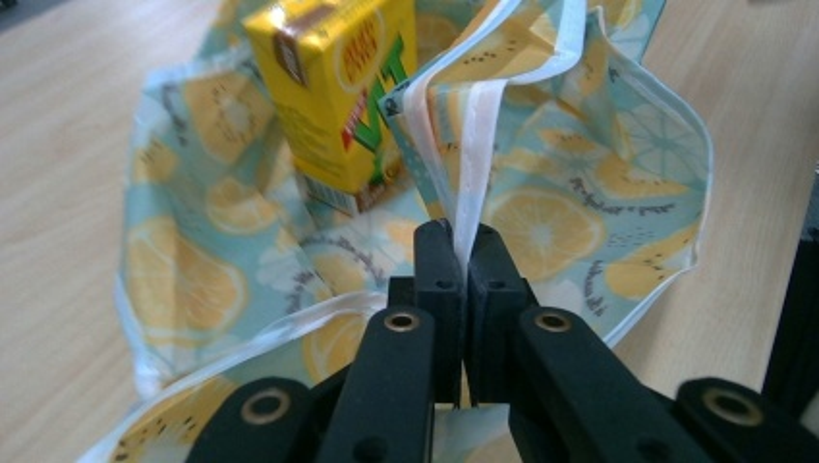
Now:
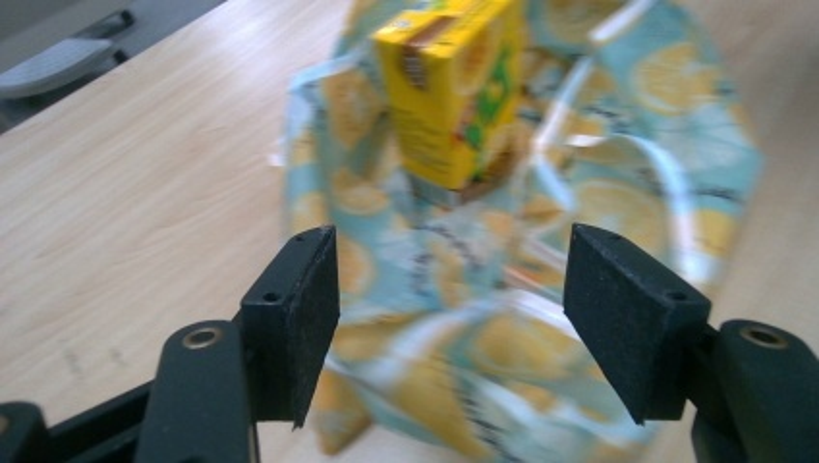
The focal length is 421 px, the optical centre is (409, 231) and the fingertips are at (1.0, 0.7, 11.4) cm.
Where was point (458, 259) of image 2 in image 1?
[362, 274]
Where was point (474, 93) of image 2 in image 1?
[361, 89]
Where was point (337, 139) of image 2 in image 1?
[207, 152]
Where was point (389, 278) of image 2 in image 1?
[263, 304]
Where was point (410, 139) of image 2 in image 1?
[301, 140]
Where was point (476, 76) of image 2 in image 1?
[362, 70]
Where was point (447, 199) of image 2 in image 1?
[349, 205]
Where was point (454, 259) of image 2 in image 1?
[359, 274]
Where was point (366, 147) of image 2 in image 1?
[256, 155]
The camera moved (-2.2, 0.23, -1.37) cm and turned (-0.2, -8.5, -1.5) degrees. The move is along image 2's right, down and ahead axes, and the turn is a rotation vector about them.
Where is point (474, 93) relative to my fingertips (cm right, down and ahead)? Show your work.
Match in image 1: (361, 89)
Lens distortion: small
Corrected for the turn = (361, 89) rotated by (0.2, 8.5, 1.5) degrees = (427, 88)
Shift in x = 427 - 474 = -47 px
Pixels from centre = 427 - 409 = 18 px
Depth = (focal length * move right - pixels from centre * move ahead) / shift = (421 * (-2.2) - 18 * (-1.37)) / (-47) = (-926.2 - (-24.66)) / (-47) = -901.54 / (-47) = 19.2 cm
Right of the camera = (x - centre x) * depth / focal length = (474 - 409) * 19.2 / 421 = 3.0 cm
Down from the camera = (y - centre y) * depth / focal length = (93 - 231) * 19.2 / 421 = -6.3 cm
From the fingertips = (right, down, depth) - fingertips = (3.0, -6.3, 19.2) - (1.0, 0.7, 11.4) = (2.0, -7.0, 7.8) cm
Between the fingers? no
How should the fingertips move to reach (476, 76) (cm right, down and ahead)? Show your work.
Match in image 1: (362, 70)
Lens distortion: small
Corrected for the turn = (362, 70) rotated by (0.2, 8.5, 1.5) degrees = (429, 69)
Shift in x = 429 - 476 = -47 px
Pixels from centre = 429 - 409 = 20 px
Depth = (focal length * move right - pixels from centre * move ahead) / shift = (421 * (-2.2) - 20 * (-1.37)) / (-47) = (-926.2 - (-27.4)) / (-47) = -898.8 / (-47) = 19.1 cm
Right of the camera = (x - centre x) * depth / focal length = (476 - 409) * 19.1 / 421 = 3.0 cm
Down from the camera = (y - centre y) * depth / focal length = (76 - 231) * 19.1 / 421 = -7.0 cm
From the fingertips = (right, down, depth) - fingertips = (3.0, -7.0, 19.1) - (1.0, 0.7, 11.4) = (2.0, -7.7, 7.7) cm
Between the fingers? no
